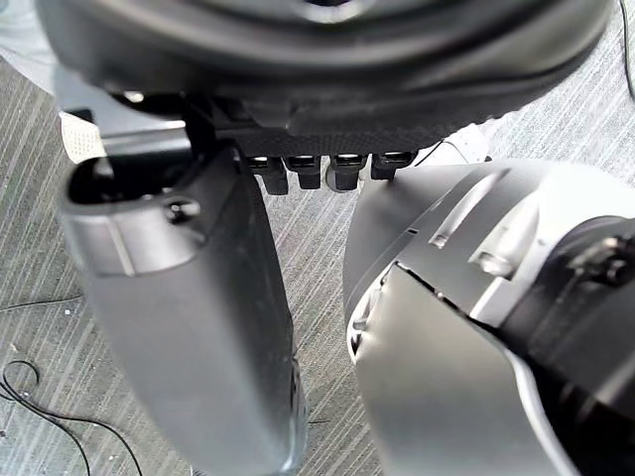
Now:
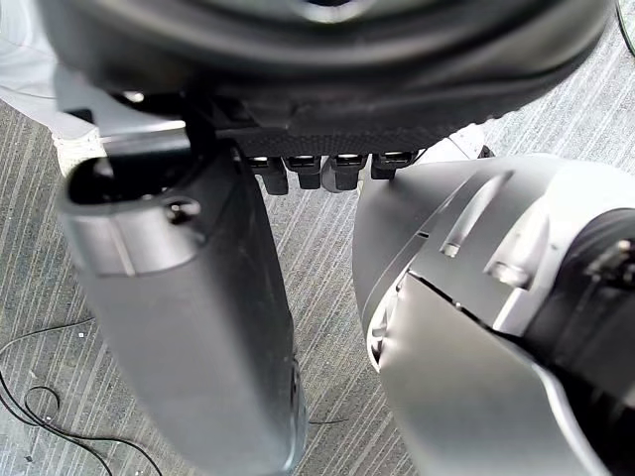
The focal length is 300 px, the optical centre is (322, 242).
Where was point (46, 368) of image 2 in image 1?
[28, 343]
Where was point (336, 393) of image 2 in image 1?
[321, 393]
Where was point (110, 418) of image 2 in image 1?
[89, 400]
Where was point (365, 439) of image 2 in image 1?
[345, 442]
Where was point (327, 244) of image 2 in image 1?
[326, 243]
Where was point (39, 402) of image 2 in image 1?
[17, 376]
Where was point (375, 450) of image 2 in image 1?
[354, 454]
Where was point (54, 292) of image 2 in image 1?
[43, 265]
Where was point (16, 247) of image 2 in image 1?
[9, 216]
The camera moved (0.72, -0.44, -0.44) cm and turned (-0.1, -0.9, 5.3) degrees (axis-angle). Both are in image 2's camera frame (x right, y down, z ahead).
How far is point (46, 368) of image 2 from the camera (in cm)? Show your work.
In image 1: (28, 343)
Lens distortion: small
Without the rotation = (28, 343) rotated by (0.1, 0.9, -5.3) degrees = (48, 367)
Parallax in x = 48 - 46 = 2 px, too small to triangulate
Depth by eye ≈ 68.4 cm
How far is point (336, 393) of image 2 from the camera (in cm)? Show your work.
In image 1: (321, 393)
Lens distortion: small
Without the rotation = (321, 393) rotated by (0.1, 0.9, -5.3) degrees = (340, 392)
Parallax in x = 340 - 336 = 4 px, too small to triangulate
Depth by eye ≈ 66.5 cm
